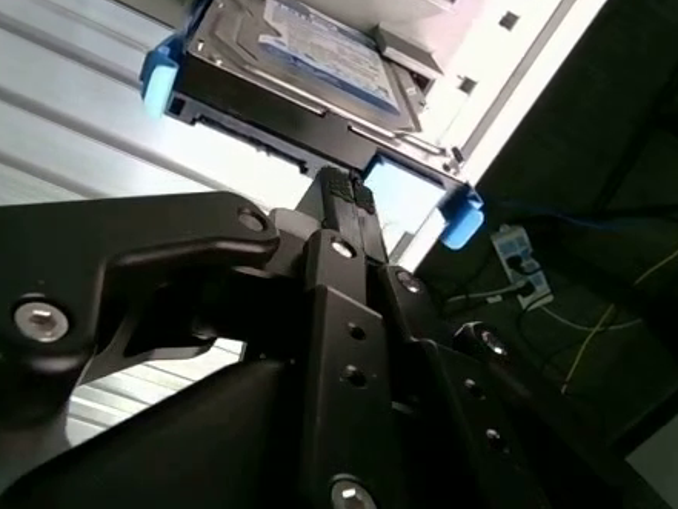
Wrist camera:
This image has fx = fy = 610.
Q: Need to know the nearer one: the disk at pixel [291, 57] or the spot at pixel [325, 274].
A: The spot at pixel [325, 274]
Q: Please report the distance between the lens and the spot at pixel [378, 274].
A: About 12.9 centimeters
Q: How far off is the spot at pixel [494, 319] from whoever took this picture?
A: About 149.5 centimeters
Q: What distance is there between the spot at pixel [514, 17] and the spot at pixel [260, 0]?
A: About 14.7 centimeters
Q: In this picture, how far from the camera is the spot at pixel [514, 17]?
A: About 33.2 centimeters
